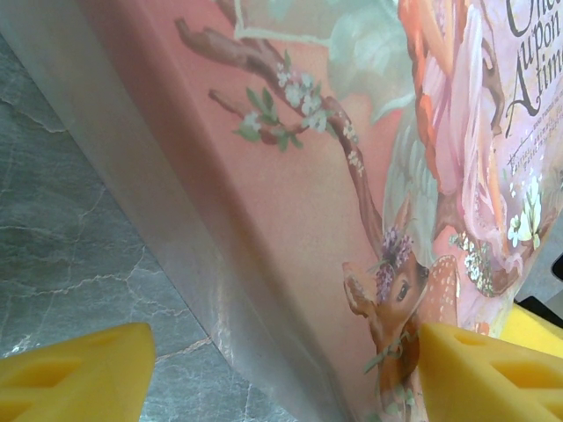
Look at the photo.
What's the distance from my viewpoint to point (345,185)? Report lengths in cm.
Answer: About 6.7 centimeters.
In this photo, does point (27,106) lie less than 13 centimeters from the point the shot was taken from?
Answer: Yes.
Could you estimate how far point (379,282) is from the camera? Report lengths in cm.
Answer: About 7.7 centimeters.
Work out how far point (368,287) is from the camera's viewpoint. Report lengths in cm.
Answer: About 7.5 centimeters.
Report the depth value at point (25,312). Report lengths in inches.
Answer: About 4.1 inches.
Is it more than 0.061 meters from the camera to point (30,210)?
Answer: Yes.
